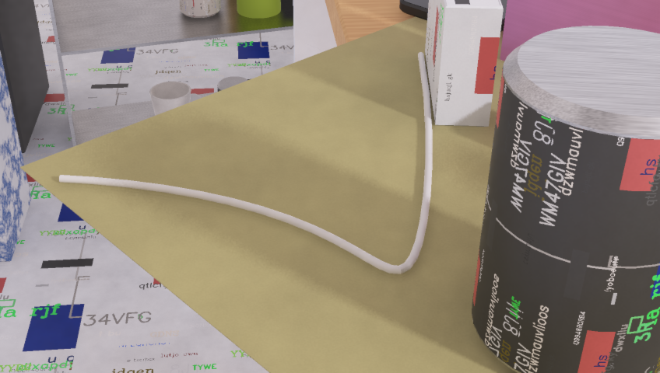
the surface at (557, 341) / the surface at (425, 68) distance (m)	0.258
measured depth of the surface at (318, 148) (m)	0.447
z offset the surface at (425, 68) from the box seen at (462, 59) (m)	0.074
